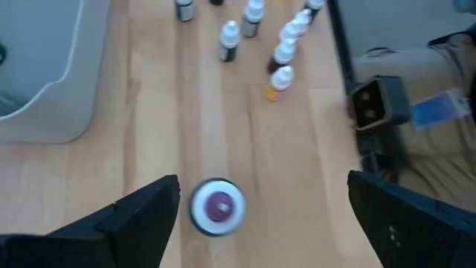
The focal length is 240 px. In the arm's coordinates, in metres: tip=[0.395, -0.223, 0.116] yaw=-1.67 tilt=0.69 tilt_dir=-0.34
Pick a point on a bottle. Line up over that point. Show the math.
Bottle: pixel (283, 75)
Spot straight below the gripper: (225, 197)
Gap right in the picture ≈ 0.045 m
Gap up in the picture ≈ 0.107 m
Picture right, in the arm's axes = (cos(yaw), sin(yaw)) = (cos(-1.67), sin(-1.67)) = (-0.099, -0.995)
Picture up, in the arm's axes = (-sin(yaw), cos(yaw)) = (0.995, -0.099)
Move = gap right * picture right + gap up * picture up = 0.045 * (-0.099, -0.995) + 0.107 * (0.995, -0.099) = (0.102, -0.055) m
Target = tip + move = (0.395, -0.223) + (0.102, -0.055) = (0.497, -0.278) m
Length of the move = sqrt(0.102^2 + (-0.055)^2) = 0.116 m
Already lined up (within 0.02 m)? 0.116 >= 0.02, so no
